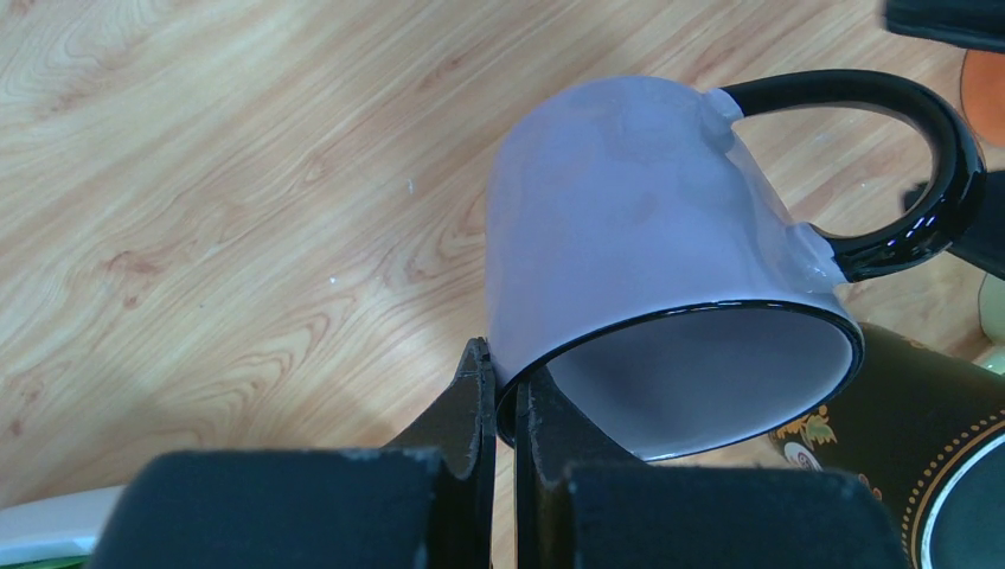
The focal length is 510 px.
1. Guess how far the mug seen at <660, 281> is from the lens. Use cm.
~9.9 centimeters
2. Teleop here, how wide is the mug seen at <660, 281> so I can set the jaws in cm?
~9.3 centimeters
